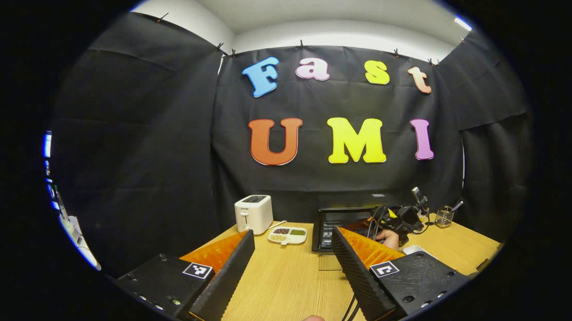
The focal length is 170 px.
Query: Tell me how far into the scene pixel (286, 63) sits, measured from the camera. I need it in m. Round it. Answer in JSON.
Result: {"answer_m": 0.92}
Query: What's the depth of pixel (398, 137) in this frame, in m? Round it. Answer in JSON.
Result: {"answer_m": 0.78}
Query: Where in the image can you see a white toaster? Answer in JSON.
Result: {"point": [254, 213]}
Query: What distance is there between pixel (193, 211) and the white divided dish located at (287, 235), in m? Round it. Answer in JSON.
Result: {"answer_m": 0.51}
